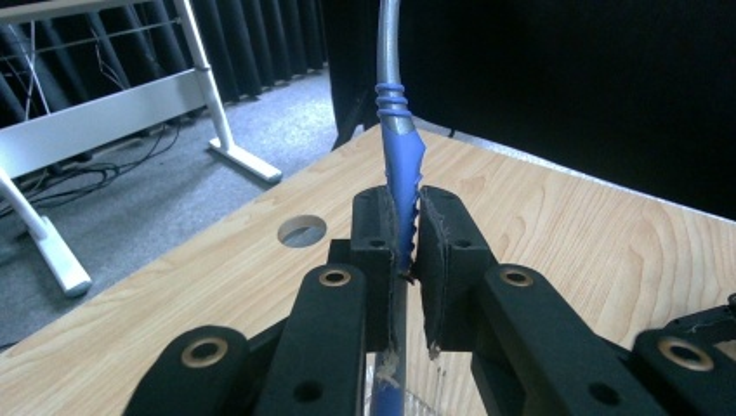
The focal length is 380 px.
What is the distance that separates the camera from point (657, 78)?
0.669 metres

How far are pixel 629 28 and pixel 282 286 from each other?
0.740 metres

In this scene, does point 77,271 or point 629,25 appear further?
point 77,271

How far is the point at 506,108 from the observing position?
2.878ft

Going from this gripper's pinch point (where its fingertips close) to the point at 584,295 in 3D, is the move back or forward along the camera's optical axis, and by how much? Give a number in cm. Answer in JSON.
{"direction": "forward", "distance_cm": 18.7}

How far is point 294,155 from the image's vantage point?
1.675 m

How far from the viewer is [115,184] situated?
1582mm

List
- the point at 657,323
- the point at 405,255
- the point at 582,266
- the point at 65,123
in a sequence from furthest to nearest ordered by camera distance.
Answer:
the point at 65,123 > the point at 582,266 > the point at 657,323 > the point at 405,255

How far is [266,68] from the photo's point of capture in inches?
87.20

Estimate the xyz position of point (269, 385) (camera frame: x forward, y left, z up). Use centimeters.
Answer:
(5.0, 1.3, -2.4)

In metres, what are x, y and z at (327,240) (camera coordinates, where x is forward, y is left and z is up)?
(0.367, 0.040, -0.031)

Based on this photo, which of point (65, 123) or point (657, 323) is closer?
point (657, 323)

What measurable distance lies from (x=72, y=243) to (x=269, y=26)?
1521 millimetres

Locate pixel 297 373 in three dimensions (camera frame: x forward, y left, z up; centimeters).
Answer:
(5.2, 1.0, -2.3)

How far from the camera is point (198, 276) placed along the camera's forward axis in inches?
13.34

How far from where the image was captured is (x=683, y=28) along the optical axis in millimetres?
614

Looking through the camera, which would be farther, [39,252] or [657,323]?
[39,252]

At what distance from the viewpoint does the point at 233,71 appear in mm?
2074

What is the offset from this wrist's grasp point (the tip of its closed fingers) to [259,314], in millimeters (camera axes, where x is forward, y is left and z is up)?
(189, 97, -78)

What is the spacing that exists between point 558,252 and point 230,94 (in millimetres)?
2111

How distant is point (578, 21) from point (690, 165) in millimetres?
341

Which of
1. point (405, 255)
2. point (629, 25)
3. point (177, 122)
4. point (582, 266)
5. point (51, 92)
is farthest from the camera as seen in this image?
point (177, 122)

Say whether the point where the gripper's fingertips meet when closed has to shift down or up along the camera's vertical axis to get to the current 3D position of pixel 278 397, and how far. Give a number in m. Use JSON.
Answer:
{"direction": "down", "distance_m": 0.017}

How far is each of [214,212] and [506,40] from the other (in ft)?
3.656

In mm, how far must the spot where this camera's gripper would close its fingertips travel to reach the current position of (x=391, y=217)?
25

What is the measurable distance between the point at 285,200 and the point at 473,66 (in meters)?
0.654

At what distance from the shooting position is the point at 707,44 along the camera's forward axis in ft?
1.980
